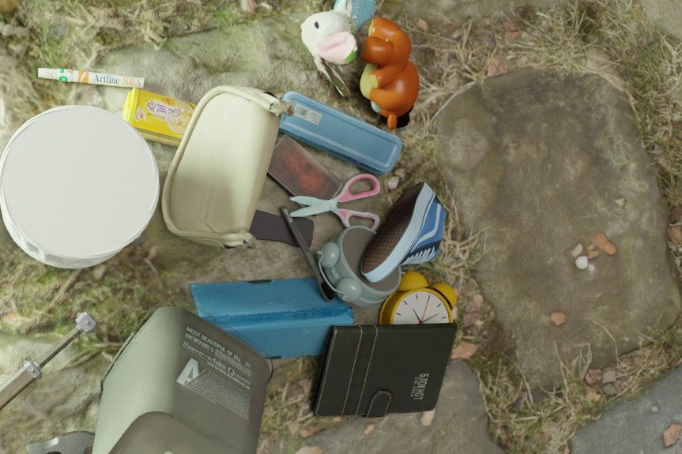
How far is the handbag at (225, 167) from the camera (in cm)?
98.9
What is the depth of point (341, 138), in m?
1.108
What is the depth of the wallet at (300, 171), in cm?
112.4
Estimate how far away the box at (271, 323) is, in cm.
107.6
